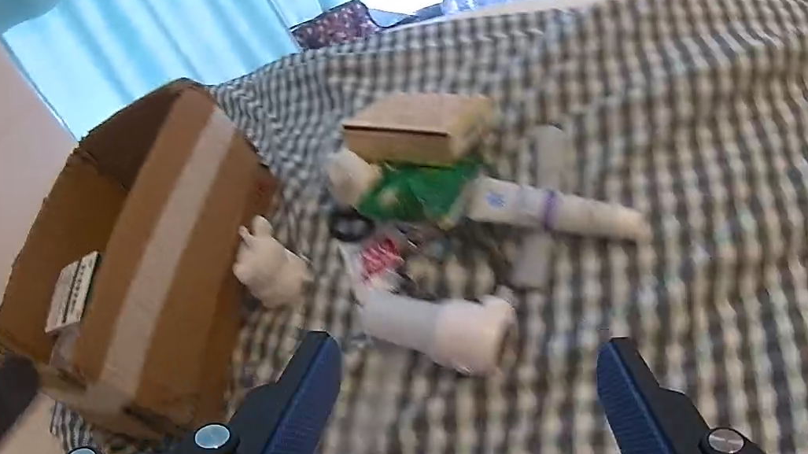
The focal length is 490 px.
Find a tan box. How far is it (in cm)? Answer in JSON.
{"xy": [433, 129], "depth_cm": 35.8}
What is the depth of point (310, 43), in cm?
164.9
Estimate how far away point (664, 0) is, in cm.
40.5
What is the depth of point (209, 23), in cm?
118.0
